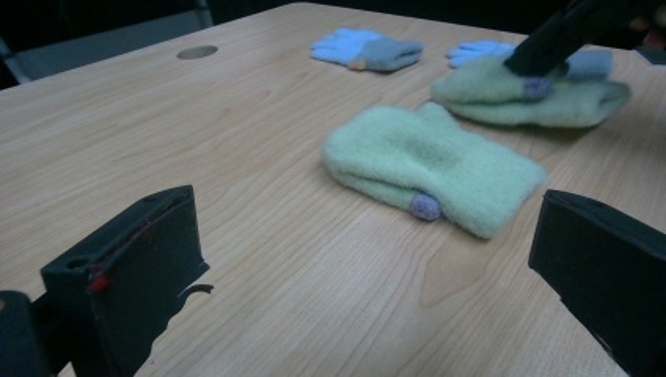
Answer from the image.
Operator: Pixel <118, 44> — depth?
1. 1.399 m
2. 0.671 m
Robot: 1. 1.399 m
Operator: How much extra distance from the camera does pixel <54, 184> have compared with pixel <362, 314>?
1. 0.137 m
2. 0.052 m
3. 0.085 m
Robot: 3. 0.085 m
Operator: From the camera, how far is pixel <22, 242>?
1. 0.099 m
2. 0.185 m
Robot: 2. 0.185 m
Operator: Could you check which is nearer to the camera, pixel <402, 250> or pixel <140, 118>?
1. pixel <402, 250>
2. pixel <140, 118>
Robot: 1. pixel <402, 250>
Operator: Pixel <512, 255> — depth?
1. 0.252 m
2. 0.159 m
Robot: 2. 0.159 m
